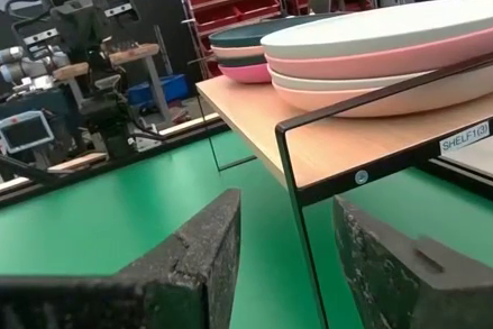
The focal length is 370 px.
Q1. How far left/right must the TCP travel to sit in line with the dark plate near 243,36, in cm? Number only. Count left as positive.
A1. +1.6

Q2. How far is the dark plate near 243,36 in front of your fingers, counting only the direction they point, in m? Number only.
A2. 0.312

